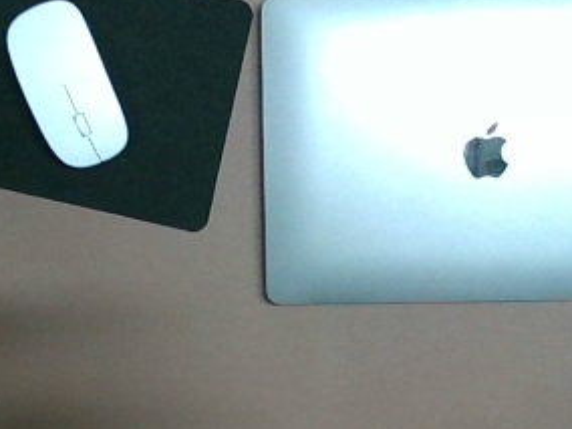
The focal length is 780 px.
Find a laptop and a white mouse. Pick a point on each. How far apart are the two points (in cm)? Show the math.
Laptop: pixel (472, 146), depth: about 53.7 cm
White mouse: pixel (61, 71), depth: about 51.7 cm
Offset in the image plane: about 28.2 cm
Depth offset = 53.7 - 51.7 = 2.0 cm
Straight-line distance = sqrt(offset in the image plane^2 + depth offset^2) = sqrt(28.2^2 + 2.0^2) = 28.3 cm
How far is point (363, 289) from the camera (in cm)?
55.6
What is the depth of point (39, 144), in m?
0.546
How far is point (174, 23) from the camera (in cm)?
53.2
